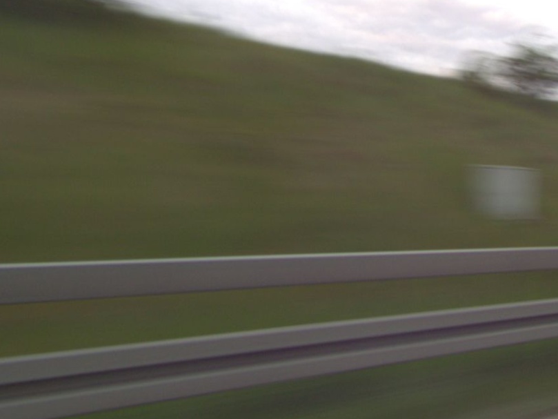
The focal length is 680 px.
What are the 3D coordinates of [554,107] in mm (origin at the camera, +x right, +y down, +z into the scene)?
(9715, -3513, 23033)

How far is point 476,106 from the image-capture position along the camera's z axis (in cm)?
1874

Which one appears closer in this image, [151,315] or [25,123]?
[151,315]

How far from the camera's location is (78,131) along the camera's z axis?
1030cm

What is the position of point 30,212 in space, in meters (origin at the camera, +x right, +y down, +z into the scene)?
(-2.61, 0.04, 8.13)

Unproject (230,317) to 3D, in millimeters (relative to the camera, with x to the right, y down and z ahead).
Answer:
(-457, 1022, 6998)

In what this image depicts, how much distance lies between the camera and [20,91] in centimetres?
1107

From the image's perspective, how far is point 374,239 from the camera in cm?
955

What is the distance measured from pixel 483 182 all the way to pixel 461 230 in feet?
8.98

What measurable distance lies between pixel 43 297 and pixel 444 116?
1468 centimetres

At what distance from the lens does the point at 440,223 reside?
10.8 metres

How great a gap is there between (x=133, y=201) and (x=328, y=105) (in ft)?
22.5

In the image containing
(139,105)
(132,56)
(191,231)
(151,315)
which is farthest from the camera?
(132,56)

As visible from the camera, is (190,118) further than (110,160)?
Yes

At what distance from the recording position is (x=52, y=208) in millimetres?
8215

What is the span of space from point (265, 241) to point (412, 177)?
411cm

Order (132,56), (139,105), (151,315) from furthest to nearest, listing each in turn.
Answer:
(132,56)
(139,105)
(151,315)

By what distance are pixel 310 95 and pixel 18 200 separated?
7.58 metres

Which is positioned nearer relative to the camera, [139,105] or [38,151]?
[38,151]

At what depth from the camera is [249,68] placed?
1632 centimetres

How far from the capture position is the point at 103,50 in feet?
45.7

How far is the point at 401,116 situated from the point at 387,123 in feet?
3.39

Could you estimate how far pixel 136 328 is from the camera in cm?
659
